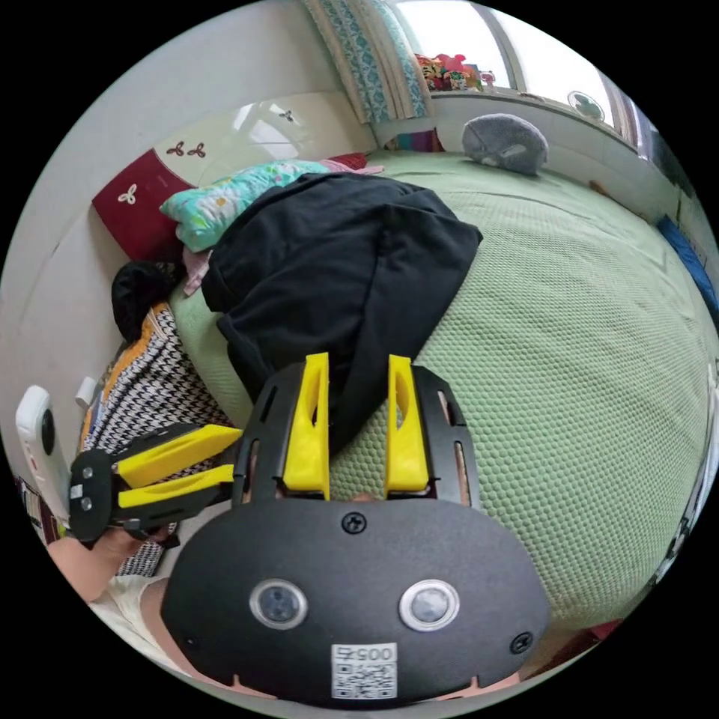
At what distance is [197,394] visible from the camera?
0.443m

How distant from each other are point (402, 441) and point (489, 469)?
0.270 ft

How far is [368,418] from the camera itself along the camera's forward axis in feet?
0.493

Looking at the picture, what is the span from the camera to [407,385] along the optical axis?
95mm

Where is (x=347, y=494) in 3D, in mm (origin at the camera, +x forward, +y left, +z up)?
(125, 9, -88)

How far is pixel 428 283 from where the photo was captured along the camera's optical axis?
0.592 feet

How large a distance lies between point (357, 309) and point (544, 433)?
17.2cm

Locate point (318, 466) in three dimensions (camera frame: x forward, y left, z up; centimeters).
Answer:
(6.4, 1.4, -3.4)

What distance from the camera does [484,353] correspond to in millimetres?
150

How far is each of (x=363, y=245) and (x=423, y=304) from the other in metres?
0.088

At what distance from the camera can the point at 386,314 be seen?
0.553 feet

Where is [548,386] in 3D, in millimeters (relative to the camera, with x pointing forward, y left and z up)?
(119, -140, -17)

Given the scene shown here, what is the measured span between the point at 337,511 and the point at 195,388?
0.571 m

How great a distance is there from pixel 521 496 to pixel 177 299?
2.375ft

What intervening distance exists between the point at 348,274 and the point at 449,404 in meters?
0.147

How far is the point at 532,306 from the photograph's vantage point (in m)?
0.155

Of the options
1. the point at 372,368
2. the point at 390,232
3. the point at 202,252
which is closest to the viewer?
the point at 372,368

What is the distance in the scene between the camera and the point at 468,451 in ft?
0.222

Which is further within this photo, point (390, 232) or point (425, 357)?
point (390, 232)

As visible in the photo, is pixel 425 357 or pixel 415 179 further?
pixel 415 179

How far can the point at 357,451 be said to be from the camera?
5.47 inches

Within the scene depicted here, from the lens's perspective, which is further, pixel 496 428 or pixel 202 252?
pixel 202 252

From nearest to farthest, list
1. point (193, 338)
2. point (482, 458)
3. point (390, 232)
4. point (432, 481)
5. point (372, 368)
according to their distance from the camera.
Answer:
point (432, 481)
point (482, 458)
point (372, 368)
point (390, 232)
point (193, 338)
